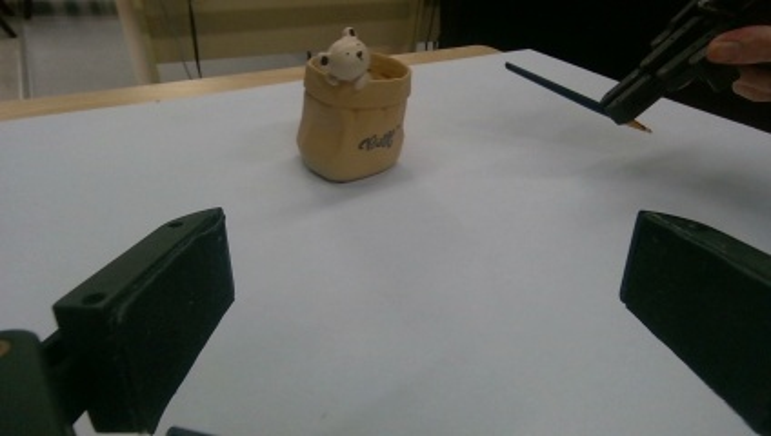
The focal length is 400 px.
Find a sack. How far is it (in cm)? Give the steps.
Pixel: (355, 117)
Edge pixels: (345, 180), (362, 41)
Apparent size = √((362 − 345)² + (180 − 41)²) = 140 px
Physical size ≈ 9.7 cm
Depth = focal length × physical size / apparent size = 400 × 9.7 / 140 = 27.7 cm
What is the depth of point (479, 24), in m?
1.458
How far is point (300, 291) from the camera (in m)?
0.216
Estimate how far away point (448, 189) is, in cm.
31.2
